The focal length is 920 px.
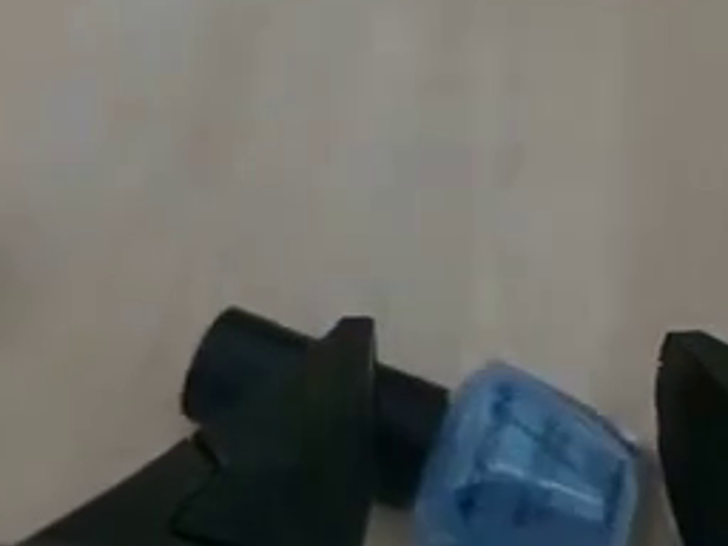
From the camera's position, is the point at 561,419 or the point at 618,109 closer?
the point at 561,419

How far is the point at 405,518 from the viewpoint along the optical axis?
118mm

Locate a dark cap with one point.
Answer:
(251, 365)

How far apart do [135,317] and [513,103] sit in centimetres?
6.3

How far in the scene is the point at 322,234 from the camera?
13.0 cm

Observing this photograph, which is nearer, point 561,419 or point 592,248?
point 561,419

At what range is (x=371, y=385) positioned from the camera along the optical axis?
10.1cm

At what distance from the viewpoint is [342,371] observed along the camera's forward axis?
0.092 meters

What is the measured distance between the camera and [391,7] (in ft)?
0.467

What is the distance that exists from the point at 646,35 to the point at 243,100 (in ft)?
0.210

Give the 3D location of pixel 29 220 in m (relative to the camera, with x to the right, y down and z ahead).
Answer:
(-0.046, -0.008, 0.131)

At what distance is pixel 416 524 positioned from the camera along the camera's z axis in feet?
0.346

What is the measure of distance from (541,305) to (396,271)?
0.068ft

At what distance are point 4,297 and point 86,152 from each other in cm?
2.3

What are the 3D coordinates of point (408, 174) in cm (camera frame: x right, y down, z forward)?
(0.7, -1.4, 13.3)

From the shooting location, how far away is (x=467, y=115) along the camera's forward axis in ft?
0.448

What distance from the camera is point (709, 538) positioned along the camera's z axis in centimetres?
8.9

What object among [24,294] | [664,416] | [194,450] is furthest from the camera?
[24,294]
